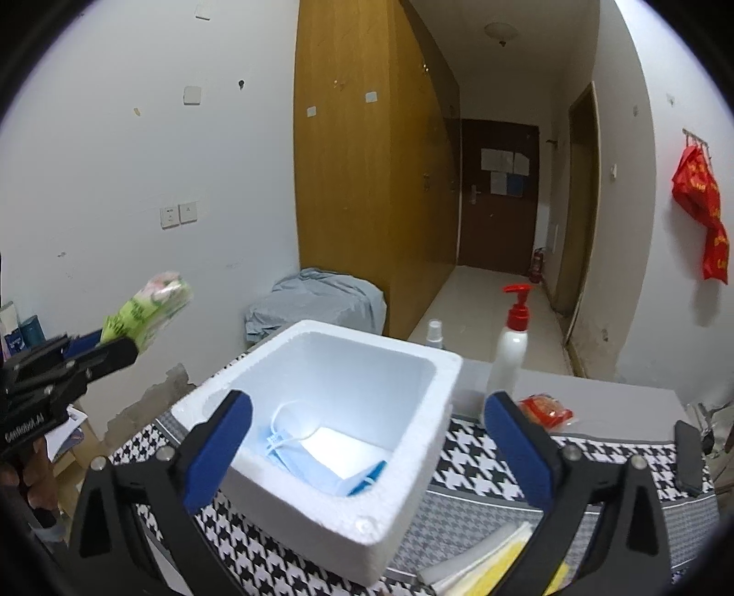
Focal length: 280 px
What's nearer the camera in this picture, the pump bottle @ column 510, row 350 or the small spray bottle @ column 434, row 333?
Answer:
The closer one is the pump bottle.
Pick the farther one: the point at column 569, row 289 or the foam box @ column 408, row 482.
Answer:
Looks like the point at column 569, row 289.
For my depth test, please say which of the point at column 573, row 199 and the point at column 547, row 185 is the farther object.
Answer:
That would be the point at column 547, row 185.
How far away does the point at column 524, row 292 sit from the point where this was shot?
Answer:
Depth: 285 millimeters.
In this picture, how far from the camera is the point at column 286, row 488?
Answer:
It's about 120 millimeters away.
